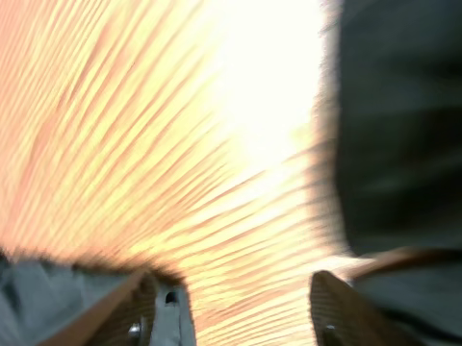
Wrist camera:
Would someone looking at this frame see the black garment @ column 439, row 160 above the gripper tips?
yes
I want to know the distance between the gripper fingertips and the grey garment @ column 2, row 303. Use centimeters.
44.7 centimeters
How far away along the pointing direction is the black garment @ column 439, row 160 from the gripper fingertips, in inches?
2.1 inches
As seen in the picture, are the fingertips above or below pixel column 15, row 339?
above
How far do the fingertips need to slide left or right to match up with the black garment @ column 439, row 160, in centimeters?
right 9.0 centimeters
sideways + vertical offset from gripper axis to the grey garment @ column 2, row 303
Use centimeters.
left 29.9 centimeters, then down 25.0 centimeters
